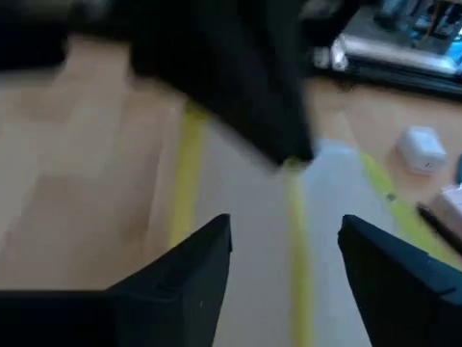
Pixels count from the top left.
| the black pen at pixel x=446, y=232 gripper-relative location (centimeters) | 16.8 right, 9.6 down and 15.5 forward |
